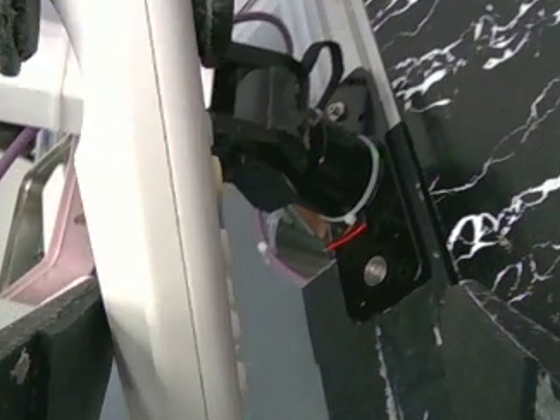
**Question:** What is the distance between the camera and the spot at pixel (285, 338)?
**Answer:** 56.1 cm

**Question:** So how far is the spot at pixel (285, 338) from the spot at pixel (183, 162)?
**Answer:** 46.1 cm

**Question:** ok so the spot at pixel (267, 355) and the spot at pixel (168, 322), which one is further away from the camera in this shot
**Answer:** the spot at pixel (267, 355)

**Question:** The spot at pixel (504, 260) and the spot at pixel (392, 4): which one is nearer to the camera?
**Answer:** the spot at pixel (504, 260)

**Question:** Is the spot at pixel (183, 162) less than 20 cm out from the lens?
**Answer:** yes

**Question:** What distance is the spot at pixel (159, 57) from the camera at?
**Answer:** 10.5 cm

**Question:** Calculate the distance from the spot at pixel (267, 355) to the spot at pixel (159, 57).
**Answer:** 48.6 cm

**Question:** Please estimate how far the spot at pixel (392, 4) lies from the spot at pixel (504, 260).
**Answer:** 25.4 cm

